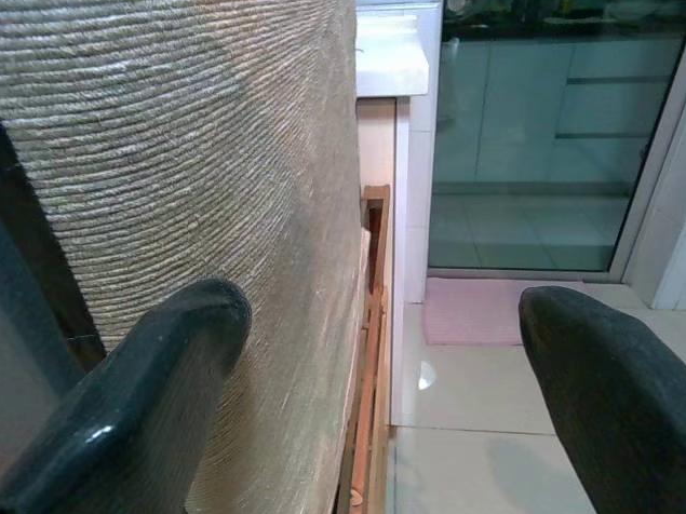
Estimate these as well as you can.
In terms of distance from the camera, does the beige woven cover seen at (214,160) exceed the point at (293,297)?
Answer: no
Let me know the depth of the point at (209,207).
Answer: 10.1 cm
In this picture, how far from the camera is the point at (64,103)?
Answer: 7.6 cm
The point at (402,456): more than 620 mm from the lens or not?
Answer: yes
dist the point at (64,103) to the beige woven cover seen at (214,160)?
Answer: 3.1 cm
